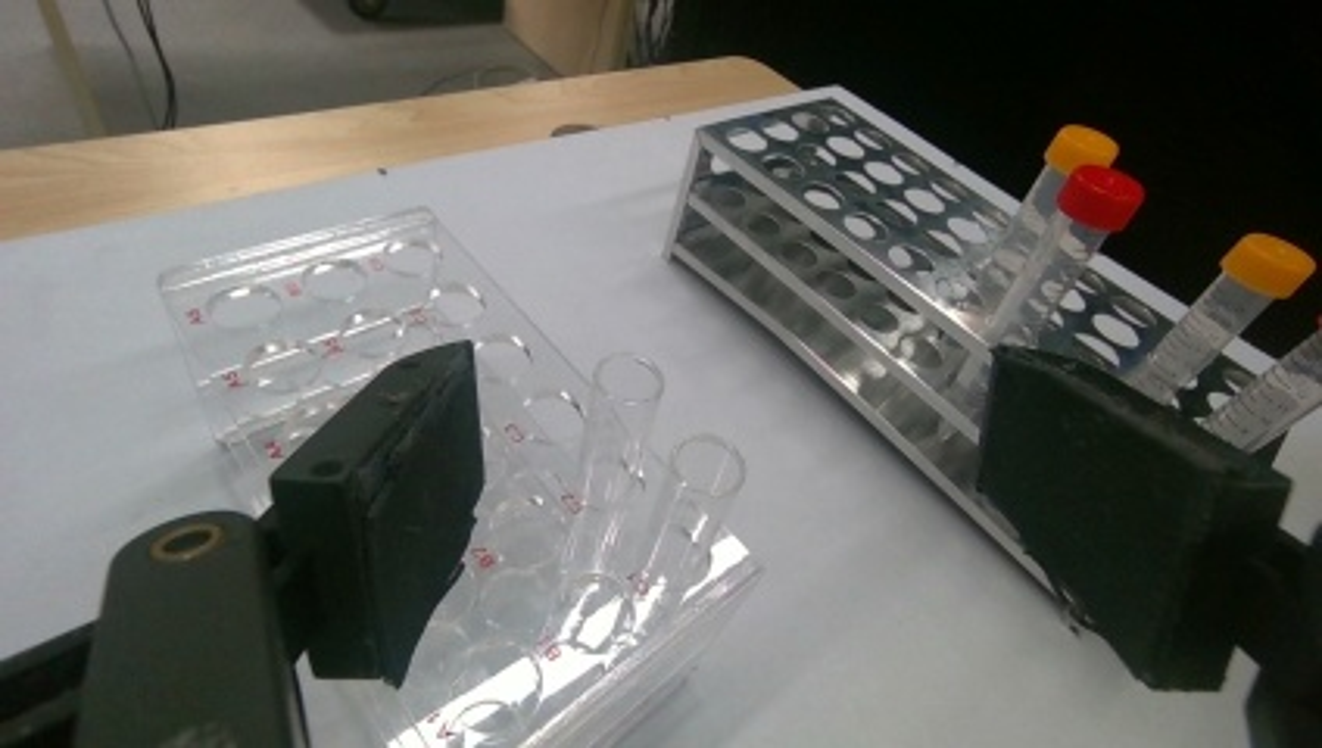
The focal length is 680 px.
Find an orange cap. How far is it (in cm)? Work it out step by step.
Position in the image: (1264, 260)
Edge pixels: (1252, 287), (1284, 240)
Apparent size = √((1284 - 1252)² + (287 - 240)²) = 57 px
Actual size ≈ 1.8 cm
Depth = focal length × actual size / apparent size = 680 × 1.8 / 57 = 21.5 cm
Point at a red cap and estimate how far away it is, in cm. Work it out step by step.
Position in the image: (1099, 201)
Edge pixels: (1066, 181), (1133, 214)
Apparent size = √((1133 - 1066)² + (214 - 181)²) = 75 px
Actual size ≈ 2.1 cm
Depth = focal length × actual size / apparent size = 680 × 2.1 / 75 = 19.0 cm
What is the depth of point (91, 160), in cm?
33.5
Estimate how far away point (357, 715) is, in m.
0.123
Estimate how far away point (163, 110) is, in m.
1.459
